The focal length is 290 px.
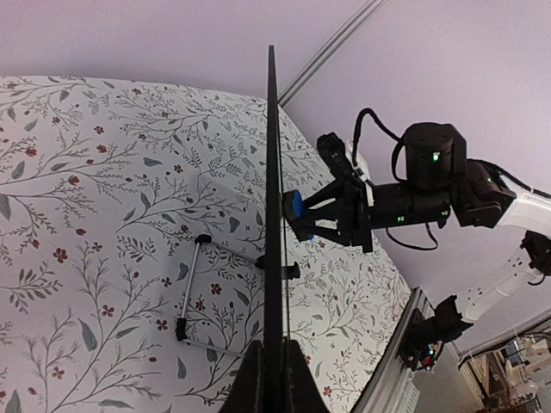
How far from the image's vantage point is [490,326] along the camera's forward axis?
65.4 cm

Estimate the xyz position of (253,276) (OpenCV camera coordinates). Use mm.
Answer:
(-28, 108, 420)

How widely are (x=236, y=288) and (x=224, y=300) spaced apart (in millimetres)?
29

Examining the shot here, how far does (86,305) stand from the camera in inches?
9.68

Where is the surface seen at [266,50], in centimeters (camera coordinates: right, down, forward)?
(-1.7, -39.1, 68.5)

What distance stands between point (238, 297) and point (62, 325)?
0.742 feet

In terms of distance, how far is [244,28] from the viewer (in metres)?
0.576

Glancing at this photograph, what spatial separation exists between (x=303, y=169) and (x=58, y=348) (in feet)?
2.062

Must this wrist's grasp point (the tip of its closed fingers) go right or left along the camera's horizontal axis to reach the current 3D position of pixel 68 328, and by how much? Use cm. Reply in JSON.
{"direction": "left", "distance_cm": 19.9}

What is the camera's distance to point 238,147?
1.949 feet

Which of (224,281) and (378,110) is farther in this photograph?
(378,110)

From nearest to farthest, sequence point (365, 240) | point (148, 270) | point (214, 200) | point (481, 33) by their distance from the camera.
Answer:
point (148, 270)
point (365, 240)
point (214, 200)
point (481, 33)

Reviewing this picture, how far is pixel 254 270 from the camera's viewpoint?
1.399 feet

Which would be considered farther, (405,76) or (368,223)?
(405,76)

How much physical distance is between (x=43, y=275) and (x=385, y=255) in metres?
0.746

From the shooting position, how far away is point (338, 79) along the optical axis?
823mm

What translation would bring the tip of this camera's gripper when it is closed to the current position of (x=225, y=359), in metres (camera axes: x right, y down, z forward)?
(-0.056, 0.134, 0.219)

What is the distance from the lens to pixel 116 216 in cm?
32.9

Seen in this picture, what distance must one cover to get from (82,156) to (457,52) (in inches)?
34.02

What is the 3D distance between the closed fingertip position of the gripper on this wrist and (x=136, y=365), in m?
0.233

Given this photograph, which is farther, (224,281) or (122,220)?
(224,281)

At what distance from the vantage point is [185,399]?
25.2 cm

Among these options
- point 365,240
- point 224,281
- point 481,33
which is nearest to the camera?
point 365,240

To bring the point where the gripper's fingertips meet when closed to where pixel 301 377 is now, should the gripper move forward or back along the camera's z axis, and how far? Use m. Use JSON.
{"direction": "back", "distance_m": 0.025}

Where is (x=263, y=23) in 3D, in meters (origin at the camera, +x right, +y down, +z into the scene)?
(-0.021, -0.415, 0.594)

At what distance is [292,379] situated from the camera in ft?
0.221

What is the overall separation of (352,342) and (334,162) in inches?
13.14
